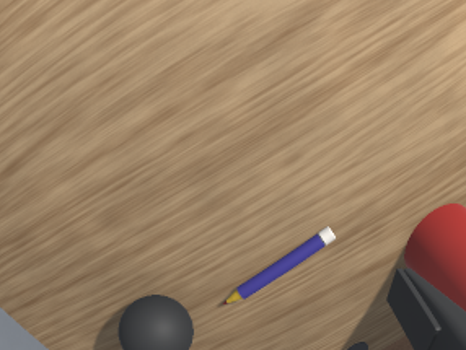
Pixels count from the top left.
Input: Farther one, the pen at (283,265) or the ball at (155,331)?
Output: pen
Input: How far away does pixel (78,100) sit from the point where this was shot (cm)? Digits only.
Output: 21.6
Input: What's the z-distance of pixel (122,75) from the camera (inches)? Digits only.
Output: 8.5
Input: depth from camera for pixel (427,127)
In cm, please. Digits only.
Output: 26.6
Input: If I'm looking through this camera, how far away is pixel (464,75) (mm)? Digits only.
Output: 254
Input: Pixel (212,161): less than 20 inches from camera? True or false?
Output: true
